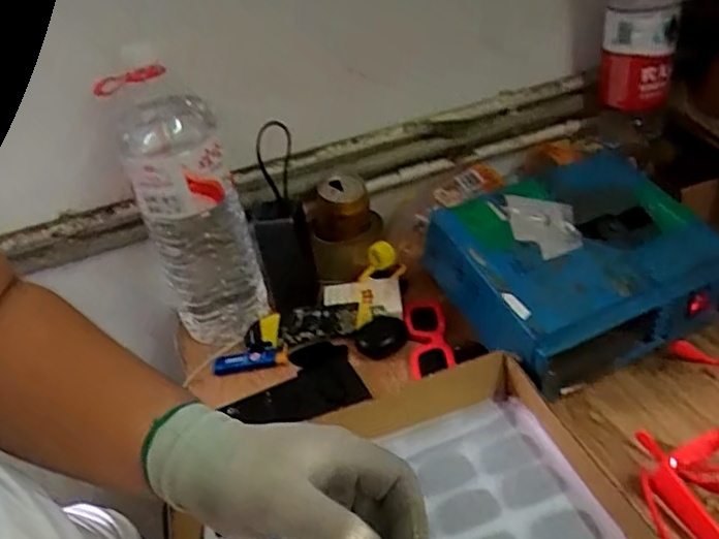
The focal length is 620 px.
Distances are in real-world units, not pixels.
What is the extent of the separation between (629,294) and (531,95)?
13.70 inches

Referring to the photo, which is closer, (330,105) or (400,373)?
(400,373)

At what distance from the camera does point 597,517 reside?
1.493 ft

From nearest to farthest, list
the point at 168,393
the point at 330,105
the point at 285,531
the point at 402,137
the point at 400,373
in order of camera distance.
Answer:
the point at 285,531, the point at 168,393, the point at 400,373, the point at 402,137, the point at 330,105

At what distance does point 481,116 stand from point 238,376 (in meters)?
0.443

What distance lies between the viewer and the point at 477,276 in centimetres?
56.3

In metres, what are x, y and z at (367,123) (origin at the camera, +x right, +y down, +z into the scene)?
(0.013, -0.252, 1.070)

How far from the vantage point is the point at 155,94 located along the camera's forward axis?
58.8 cm

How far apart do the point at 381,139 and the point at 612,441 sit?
0.444 m

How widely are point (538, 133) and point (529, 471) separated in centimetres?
49.7

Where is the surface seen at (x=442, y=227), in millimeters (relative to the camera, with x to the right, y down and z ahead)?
(79, -40, 592)

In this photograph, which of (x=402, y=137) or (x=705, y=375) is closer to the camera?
(x=705, y=375)

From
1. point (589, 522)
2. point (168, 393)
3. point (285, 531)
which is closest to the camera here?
point (285, 531)

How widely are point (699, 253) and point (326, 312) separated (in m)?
0.375

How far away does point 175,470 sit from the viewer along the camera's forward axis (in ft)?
1.082

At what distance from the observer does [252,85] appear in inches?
44.44

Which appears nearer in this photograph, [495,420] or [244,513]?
[244,513]

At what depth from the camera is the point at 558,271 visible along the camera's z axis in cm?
56.6

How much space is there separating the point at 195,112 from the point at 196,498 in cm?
38.5

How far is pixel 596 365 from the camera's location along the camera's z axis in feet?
1.919

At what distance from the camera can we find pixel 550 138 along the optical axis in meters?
0.855

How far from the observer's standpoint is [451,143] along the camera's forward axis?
770mm

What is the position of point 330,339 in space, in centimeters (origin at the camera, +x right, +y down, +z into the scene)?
(-3.2, 7.6, 67.6)
